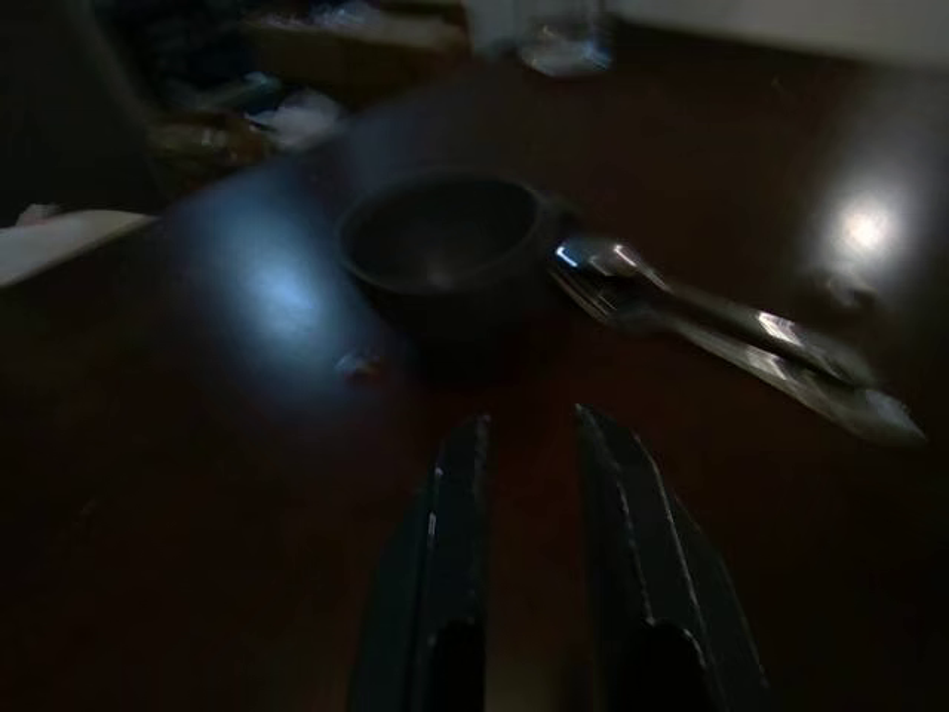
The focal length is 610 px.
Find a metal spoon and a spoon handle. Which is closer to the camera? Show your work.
Metal spoon: pixel (595, 252), depth ≈ 31.8 cm
Spoon handle: pixel (875, 416), depth ≈ 23.6 cm
Compare the depths: 23.6 < 31.8
Closer: spoon handle
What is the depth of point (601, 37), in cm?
53.5
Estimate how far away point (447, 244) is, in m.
0.30
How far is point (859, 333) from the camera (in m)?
0.27
